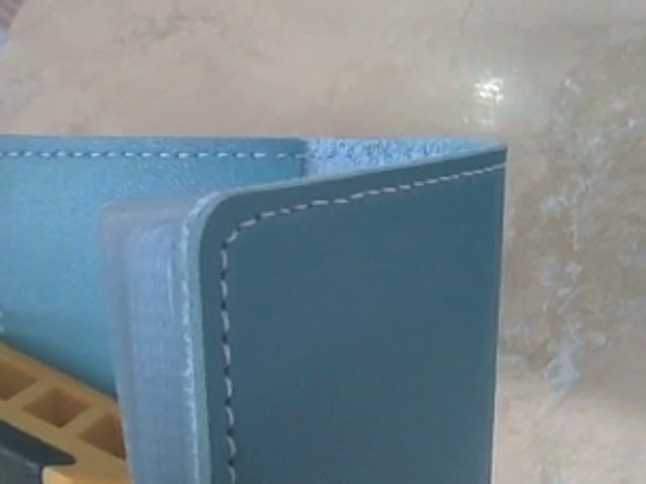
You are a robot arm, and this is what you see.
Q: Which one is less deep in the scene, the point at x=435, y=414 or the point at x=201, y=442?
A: The point at x=201, y=442
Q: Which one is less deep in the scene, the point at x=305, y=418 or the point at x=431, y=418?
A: The point at x=305, y=418
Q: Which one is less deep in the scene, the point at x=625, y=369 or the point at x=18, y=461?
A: The point at x=18, y=461
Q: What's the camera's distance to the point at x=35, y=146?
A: ~13.4cm
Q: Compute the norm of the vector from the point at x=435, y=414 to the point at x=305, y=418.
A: ~2.8cm
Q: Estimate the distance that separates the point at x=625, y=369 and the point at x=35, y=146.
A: ~24.8cm
